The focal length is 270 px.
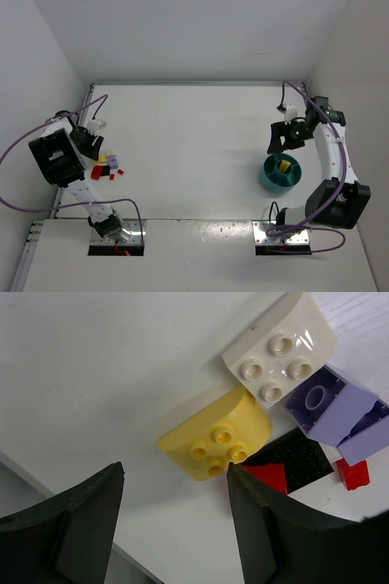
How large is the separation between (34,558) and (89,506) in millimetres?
36

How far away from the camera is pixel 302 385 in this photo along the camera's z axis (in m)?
0.151

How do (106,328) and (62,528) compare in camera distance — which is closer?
(62,528)

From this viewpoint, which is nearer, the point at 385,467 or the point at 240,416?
the point at 240,416

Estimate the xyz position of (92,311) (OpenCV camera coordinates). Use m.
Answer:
(-0.046, -0.057, 0.121)

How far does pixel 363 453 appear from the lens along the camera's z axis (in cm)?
14.5

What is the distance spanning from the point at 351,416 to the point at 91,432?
13.8cm

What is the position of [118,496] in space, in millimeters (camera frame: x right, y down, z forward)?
(-40, 31, 143)

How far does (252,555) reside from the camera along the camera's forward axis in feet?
0.333

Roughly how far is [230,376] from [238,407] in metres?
0.019

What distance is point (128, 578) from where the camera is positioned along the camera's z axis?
13.73 inches

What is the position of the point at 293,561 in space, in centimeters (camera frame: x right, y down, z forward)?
(2.3, 2.9, 6.3)

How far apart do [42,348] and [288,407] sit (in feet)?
0.436

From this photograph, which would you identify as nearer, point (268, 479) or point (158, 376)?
point (158, 376)

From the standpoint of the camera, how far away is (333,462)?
190mm

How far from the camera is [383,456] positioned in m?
0.189

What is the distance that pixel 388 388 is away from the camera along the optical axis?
15.8 cm

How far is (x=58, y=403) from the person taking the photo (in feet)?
0.478

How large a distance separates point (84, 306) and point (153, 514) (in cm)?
14.8

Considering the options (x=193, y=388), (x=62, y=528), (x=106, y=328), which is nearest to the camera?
(x=62, y=528)

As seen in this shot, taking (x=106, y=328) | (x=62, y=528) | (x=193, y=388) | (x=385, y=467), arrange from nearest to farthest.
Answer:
(x=62, y=528) < (x=106, y=328) < (x=193, y=388) < (x=385, y=467)

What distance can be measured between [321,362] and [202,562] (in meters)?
0.202

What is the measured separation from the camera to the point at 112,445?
16.5 cm
